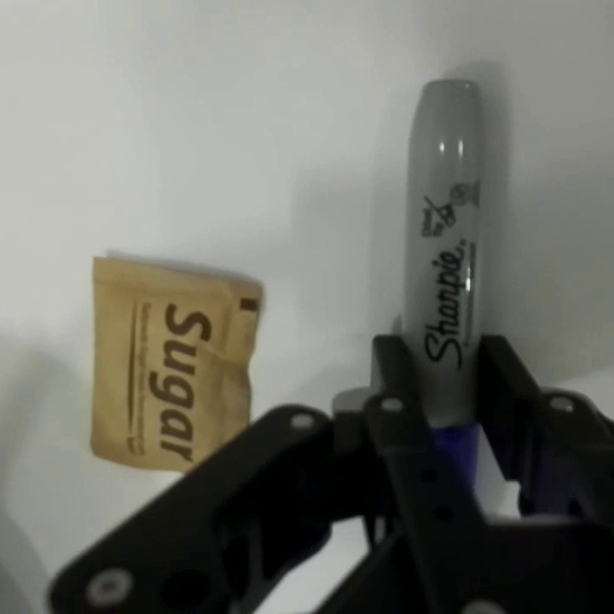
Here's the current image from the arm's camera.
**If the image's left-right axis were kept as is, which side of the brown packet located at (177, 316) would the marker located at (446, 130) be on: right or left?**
Right

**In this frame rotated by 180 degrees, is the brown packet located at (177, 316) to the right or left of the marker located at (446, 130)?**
Right

